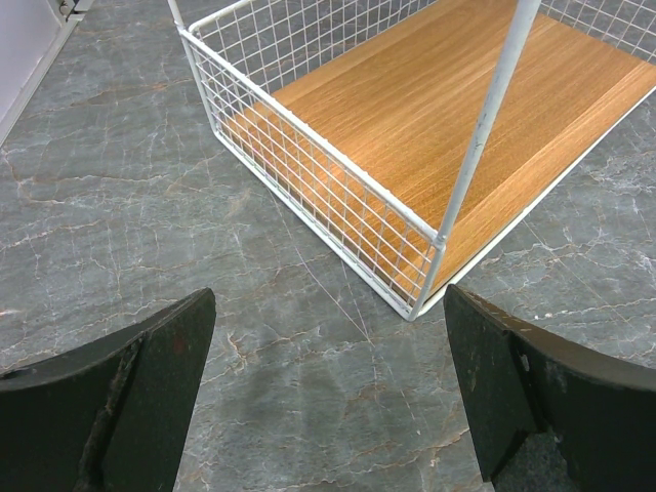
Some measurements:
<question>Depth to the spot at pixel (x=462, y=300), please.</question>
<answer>about 12.3 centimeters</answer>
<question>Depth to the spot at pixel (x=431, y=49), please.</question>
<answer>about 32.7 centimeters</answer>
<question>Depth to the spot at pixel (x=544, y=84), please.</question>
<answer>about 30.4 centimeters</answer>
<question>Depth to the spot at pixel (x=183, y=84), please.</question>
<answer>about 33.0 centimeters</answer>
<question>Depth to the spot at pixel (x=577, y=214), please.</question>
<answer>about 25.8 centimeters</answer>
